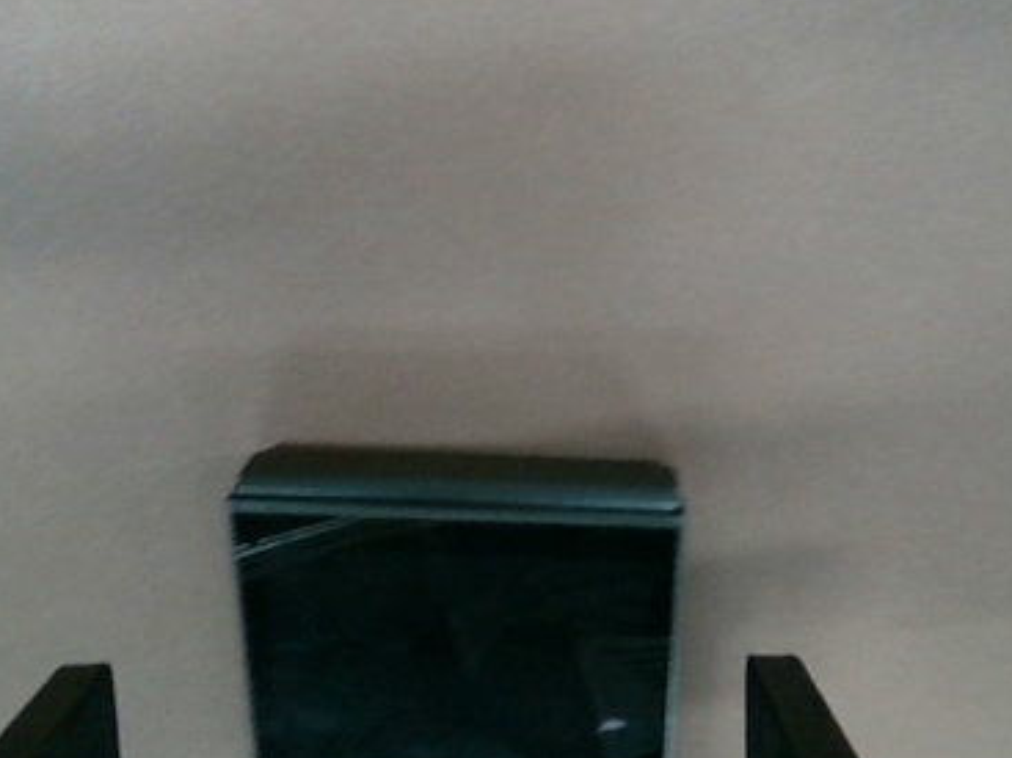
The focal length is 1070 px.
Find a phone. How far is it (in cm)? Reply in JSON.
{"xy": [456, 616], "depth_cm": 17.0}
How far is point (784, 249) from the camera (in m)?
0.164
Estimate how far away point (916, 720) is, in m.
0.187
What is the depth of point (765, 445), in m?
0.174
